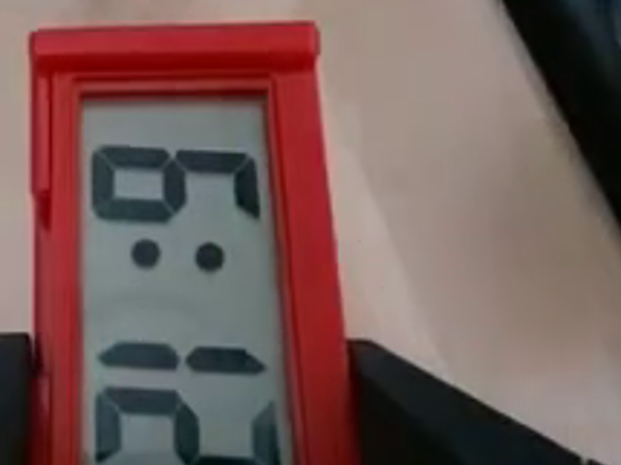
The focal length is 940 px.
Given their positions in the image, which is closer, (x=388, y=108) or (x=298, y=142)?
(x=298, y=142)

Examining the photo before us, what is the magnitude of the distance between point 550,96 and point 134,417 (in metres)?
0.133

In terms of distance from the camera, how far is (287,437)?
10.4 centimetres

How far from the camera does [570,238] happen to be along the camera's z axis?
0.620 ft

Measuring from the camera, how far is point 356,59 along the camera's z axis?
19.7 cm

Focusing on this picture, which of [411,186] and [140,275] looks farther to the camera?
[411,186]

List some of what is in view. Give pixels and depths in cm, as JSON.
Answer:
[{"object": "small display", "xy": [171, 339], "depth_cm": 10.5}]

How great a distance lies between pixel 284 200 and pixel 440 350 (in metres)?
0.068

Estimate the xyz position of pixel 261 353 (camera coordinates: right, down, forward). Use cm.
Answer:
(-0.6, 1.4, 10.6)

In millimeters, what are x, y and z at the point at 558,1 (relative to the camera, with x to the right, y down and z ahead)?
(51, -49, 213)

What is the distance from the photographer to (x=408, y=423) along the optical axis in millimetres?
88

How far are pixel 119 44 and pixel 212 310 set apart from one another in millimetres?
35

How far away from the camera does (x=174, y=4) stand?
7.52 inches

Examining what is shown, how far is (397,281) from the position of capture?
0.174m

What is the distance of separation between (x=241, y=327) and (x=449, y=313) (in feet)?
0.244

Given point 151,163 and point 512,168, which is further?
point 512,168

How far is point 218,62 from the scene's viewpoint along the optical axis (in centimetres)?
11.5

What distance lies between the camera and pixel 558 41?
0.692ft
